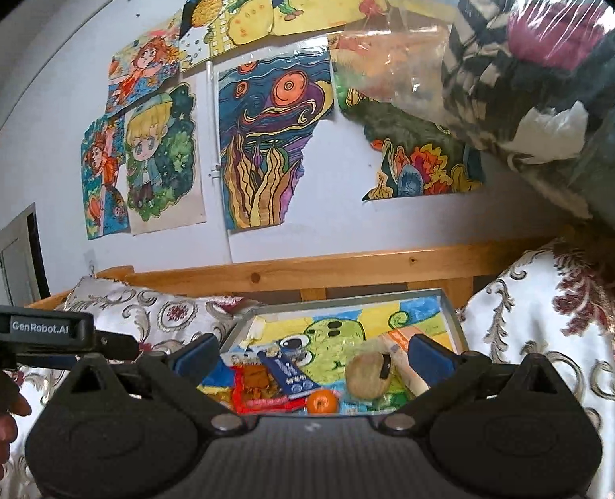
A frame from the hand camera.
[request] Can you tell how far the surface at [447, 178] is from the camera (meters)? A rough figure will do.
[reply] roughly 0.49 meters
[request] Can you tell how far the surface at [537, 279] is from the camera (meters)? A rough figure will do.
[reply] roughly 0.29 meters
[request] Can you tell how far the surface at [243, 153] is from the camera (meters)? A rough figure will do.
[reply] roughly 0.58 meters
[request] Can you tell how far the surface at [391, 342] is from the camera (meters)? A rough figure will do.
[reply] roughly 0.31 meters
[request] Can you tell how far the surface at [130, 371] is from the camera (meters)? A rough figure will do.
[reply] roughly 0.07 meters
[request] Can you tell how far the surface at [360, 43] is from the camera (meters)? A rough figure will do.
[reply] roughly 0.48 meters
